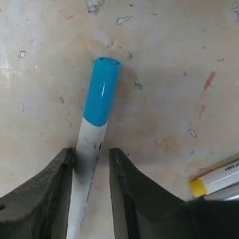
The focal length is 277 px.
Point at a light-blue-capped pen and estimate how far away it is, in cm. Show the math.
Position in the image: (89, 138)
Edge pixels: (75, 151), (98, 156)
Apparent span = √((98 − 75)² + (156 − 151)²) = 24 px
Physical span ≈ 1.2 cm
Distance from the camera = focal length × physical span ÷ apparent span = 277 × 1.2 ÷ 24 = 13.8 cm
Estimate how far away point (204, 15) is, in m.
0.120
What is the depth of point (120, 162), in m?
0.113
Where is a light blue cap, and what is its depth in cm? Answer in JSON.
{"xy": [104, 89], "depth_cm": 12.4}
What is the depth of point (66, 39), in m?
0.122
